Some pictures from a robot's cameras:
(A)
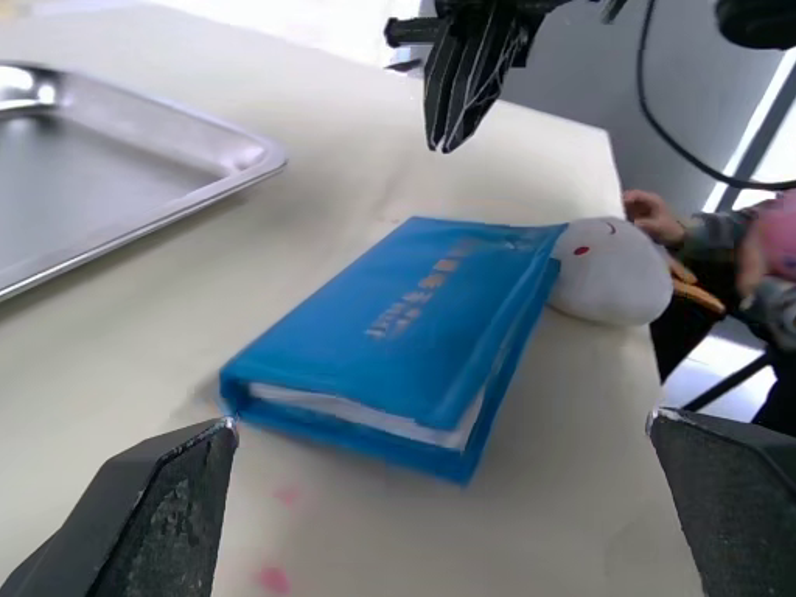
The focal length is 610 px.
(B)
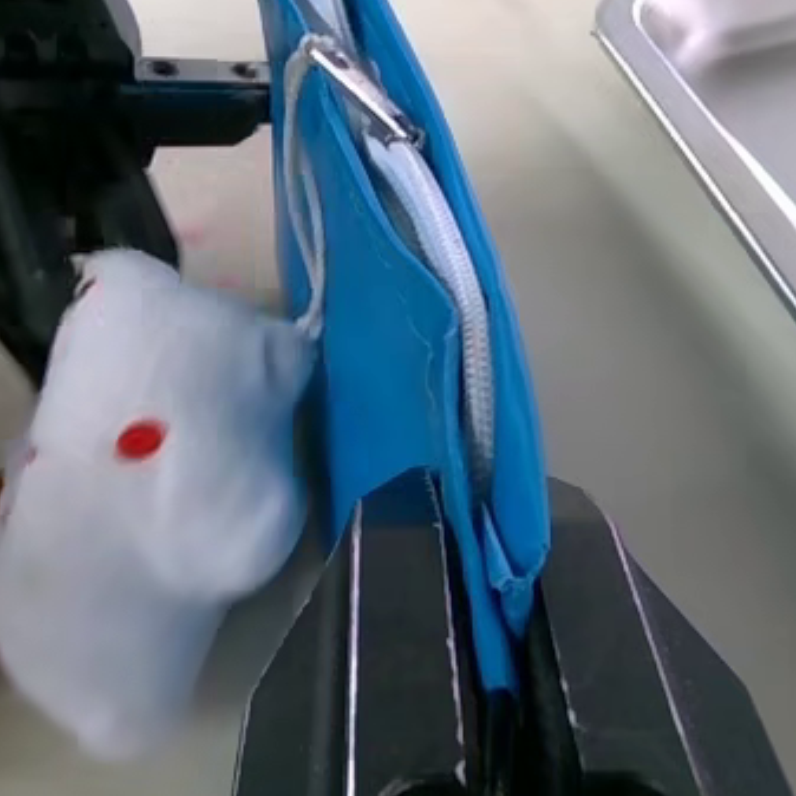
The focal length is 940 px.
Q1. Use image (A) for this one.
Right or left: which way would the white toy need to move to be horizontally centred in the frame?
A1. Left

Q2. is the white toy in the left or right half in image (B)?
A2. Left

